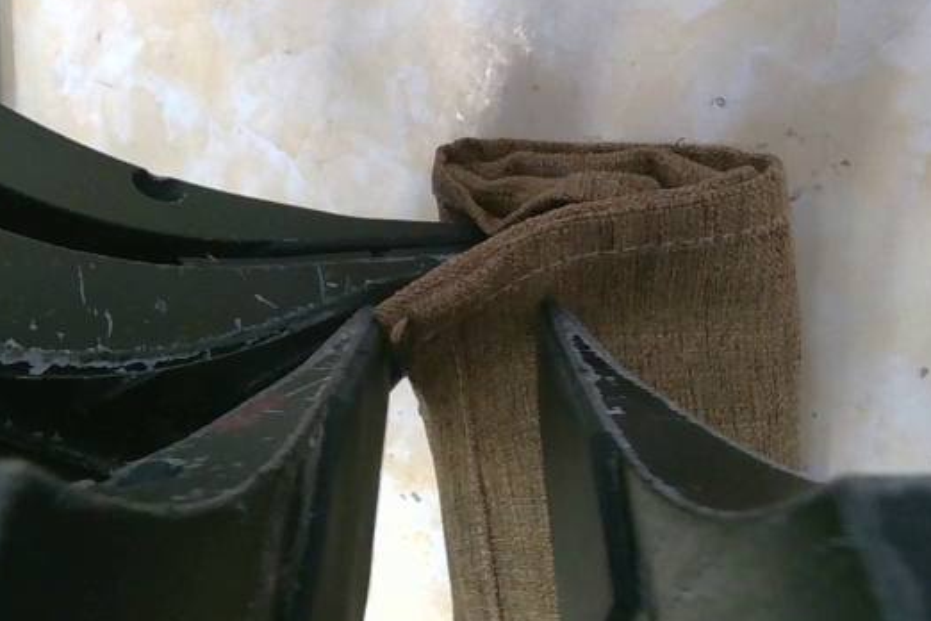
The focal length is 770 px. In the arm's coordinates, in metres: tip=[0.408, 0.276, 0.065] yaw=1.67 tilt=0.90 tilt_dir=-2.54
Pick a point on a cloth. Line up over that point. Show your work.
Cloth: pixel (637, 231)
Where the gripper would land: (463, 320)
Gap right in the picture ≈ 0.031 m
Gap up in the picture ≈ 0.019 m
Picture right, in the arm's axes = (cos(yaw), sin(yaw)) = (cos(1.67), sin(1.67)) = (-0.099, 0.995)
Picture up, in the arm's axes = (-sin(yaw), cos(yaw)) = (-0.995, -0.099)
Move = gap right * picture right + gap up * picture up = 0.031 * (-0.099, 0.995) + 0.019 * (-0.995, -0.099) = (-0.022, 0.029) m
New position = tip + move = (0.408, 0.276) + (-0.022, 0.029) = (0.386, 0.305) m
Length of the move = sqrt((-0.022)^2 + 0.029^2) = 0.036 m
Already lined up (within 0.02 m)? 0.036 >= 0.02, so no
